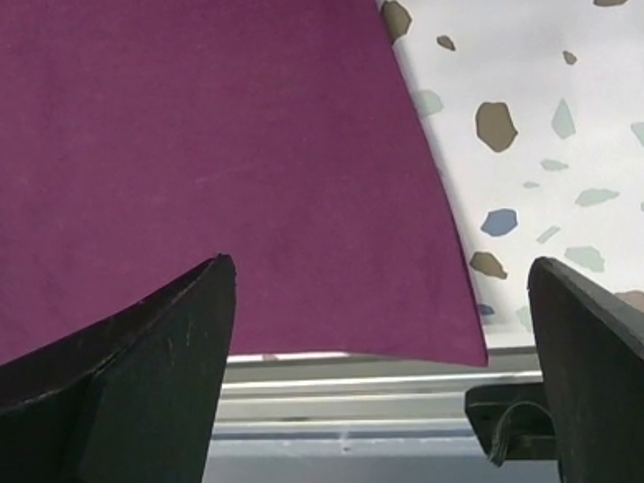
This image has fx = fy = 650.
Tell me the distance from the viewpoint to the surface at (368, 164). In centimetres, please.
21.6 centimetres
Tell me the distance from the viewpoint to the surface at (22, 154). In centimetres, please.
24.4 centimetres
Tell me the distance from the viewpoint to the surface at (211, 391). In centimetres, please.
13.2 centimetres
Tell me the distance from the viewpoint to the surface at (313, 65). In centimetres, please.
18.9 centimetres
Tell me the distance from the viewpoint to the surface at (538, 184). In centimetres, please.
21.2 centimetres
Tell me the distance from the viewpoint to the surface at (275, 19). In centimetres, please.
17.9 centimetres
